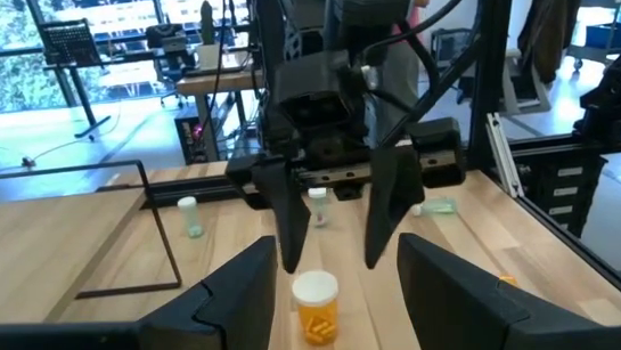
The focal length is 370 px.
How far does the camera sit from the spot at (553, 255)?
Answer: It's 46.8 cm away.
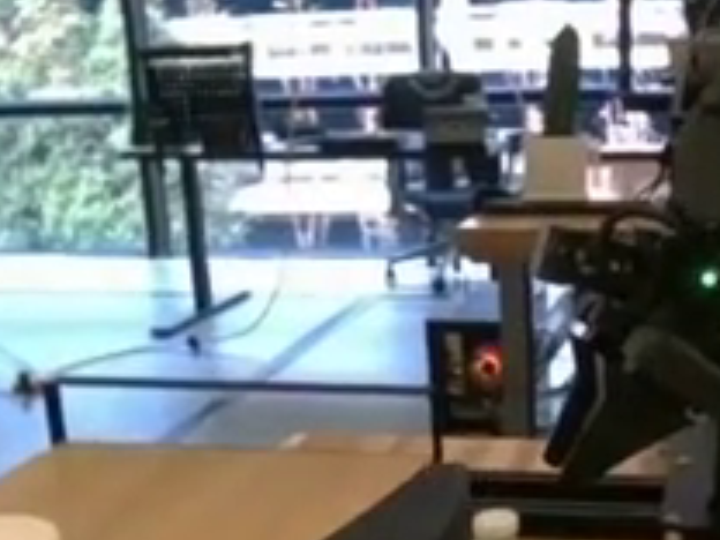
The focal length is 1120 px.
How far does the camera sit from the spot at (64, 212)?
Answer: It's 468.5 cm away.
